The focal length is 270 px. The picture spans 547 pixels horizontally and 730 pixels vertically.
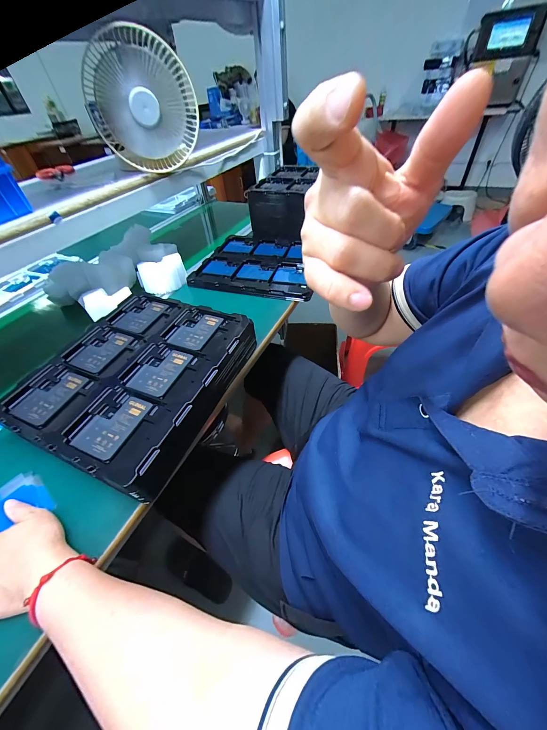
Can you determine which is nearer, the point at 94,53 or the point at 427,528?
the point at 427,528

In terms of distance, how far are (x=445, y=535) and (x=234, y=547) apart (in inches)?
14.57

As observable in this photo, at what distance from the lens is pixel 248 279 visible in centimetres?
67.1

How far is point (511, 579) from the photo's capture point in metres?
0.113

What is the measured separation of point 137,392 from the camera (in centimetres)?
39.2

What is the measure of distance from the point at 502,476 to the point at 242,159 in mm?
970

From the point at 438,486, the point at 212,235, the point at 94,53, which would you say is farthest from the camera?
the point at 212,235

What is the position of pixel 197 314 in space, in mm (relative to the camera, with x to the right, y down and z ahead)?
(-147, -96, 509)

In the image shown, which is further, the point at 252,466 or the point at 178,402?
the point at 252,466

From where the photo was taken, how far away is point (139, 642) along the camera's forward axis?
21.3 cm

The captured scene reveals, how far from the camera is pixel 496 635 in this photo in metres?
0.104

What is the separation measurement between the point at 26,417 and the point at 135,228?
579 millimetres

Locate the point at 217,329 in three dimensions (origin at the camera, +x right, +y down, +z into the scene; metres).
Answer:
(-0.100, -0.063, 0.477)

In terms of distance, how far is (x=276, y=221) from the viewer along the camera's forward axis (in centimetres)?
86.1

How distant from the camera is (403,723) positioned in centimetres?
11.5

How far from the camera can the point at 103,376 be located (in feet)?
1.376

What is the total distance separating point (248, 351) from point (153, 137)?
1.644 feet

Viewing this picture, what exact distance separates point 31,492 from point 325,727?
41.4cm

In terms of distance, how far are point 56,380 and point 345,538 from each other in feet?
1.522

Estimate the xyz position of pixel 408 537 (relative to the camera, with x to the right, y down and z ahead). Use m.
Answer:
(0.081, 0.104, 0.160)

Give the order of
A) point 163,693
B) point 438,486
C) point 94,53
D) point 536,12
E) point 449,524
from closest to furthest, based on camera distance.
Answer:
point 449,524 < point 438,486 < point 163,693 < point 94,53 < point 536,12

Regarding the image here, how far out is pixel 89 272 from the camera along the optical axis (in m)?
0.639

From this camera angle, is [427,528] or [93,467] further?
[93,467]
